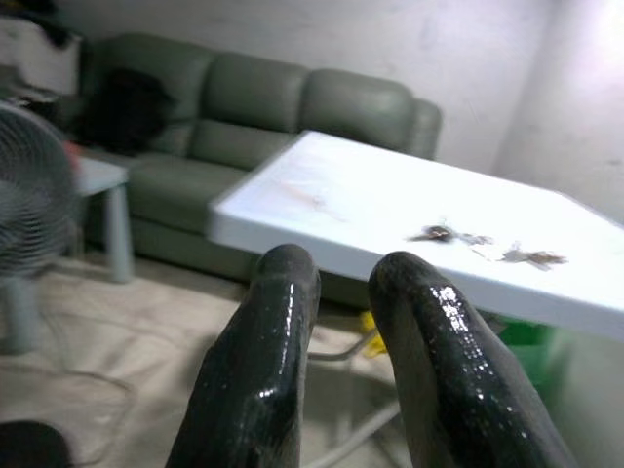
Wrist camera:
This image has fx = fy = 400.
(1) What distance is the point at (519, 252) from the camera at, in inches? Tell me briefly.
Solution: The camera is 21.5 inches from the point at (519, 252).
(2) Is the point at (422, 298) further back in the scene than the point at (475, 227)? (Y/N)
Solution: N
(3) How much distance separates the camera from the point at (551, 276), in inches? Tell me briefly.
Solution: Depth: 19.3 inches.
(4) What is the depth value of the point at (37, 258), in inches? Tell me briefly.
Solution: 21.6 inches.
